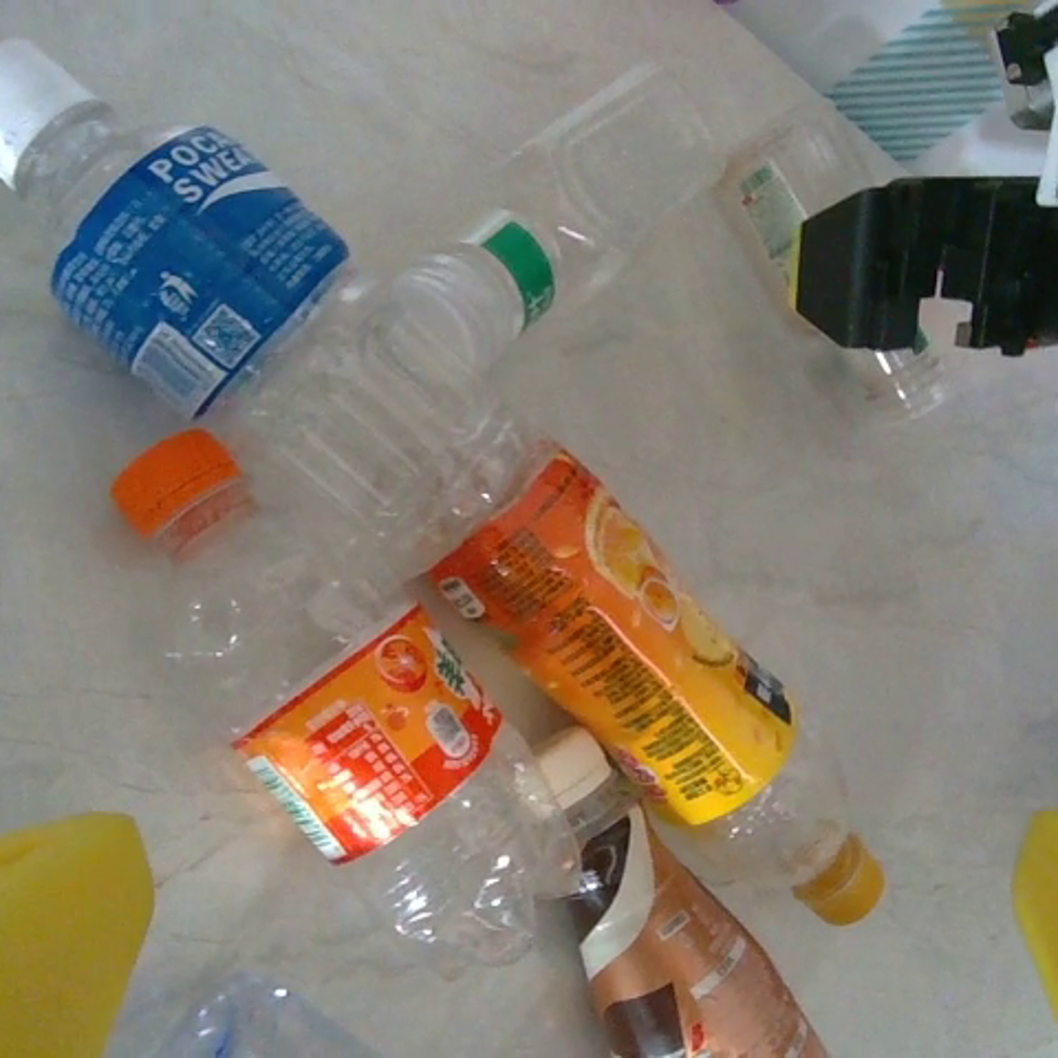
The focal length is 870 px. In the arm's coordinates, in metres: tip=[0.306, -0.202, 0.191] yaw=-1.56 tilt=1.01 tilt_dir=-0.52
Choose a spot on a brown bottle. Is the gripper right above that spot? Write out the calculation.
Brown bottle: at (673, 970)
Spot straight below the gripper: (152, 863)
Gap right in the picture ≈ 0.135 m
Gap up in the picture ≈ -0.029 m
Picture right, in the arm's axes = (cos(yaw), sin(yaw)) = (cos(-1.56), sin(-1.56)) = (0.011, -1.000)
Picture up, in the arm's axes = (-sin(yaw), cos(yaw)) = (1.000, 0.011)
Move = gap right · picture right + gap up · picture up = 0.135 · (0.011, -1.000) + (-0.029) · (1.000, 0.011) = (-0.028, -0.135) m
Goal = tip + move = (0.306, -0.202) + (-0.028, -0.135) = (0.278, -0.337) m
Length of the move = √((-0.028)² + (-0.135)²) = 0.138 m
Lined up (within 0.02 m)? 0.138 ≥ 0.02, so no
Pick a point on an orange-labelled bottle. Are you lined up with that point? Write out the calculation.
Orange-labelled bottle: at (631, 653)
Spot straight below the gripper: (152, 863)
Gap right in the picture ≈ 0.110 m
Gap up in the picture ≈ 0.058 m
Picture right, in the arm's axes = (cos(yaw), sin(yaw)) = (cos(-1.56), sin(-1.56)) = (0.011, -1.000)
Picture up, in the arm's axes = (-sin(yaw), cos(yaw)) = (1.000, 0.011)
Move = gap right · picture right + gap up · picture up = 0.110 · (0.011, -1.000) + 0.058 · (1.000, 0.011) = (0.059, -0.109) m
Goal = tip + move = (0.306, -0.202) + (0.059, -0.109) = (0.365, -0.311) m
Length of the move = √(0.059² + (-0.109)²) = 0.124 m
Lined up (within 0.02 m)? 0.124 ≥ 0.02, so no
